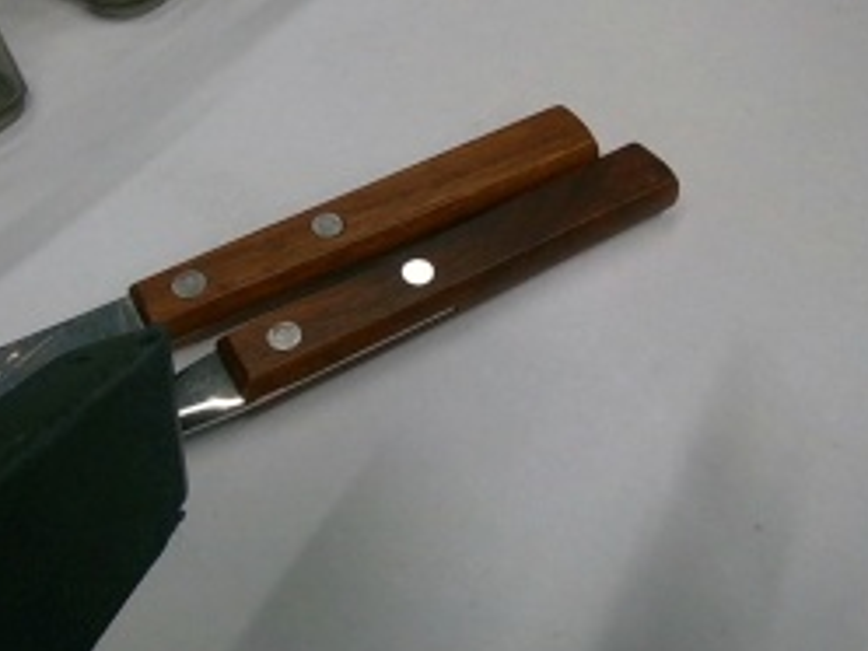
Operator: Which half of the picture (right or left) would you mask so that the brown wooden handle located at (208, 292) stays visible? Format: JSON
Robot: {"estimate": "right"}
Operator: To grab the brown wooden handle, should the gripper move toward the left or right side of the image? Format: JSON
Robot: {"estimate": "left"}
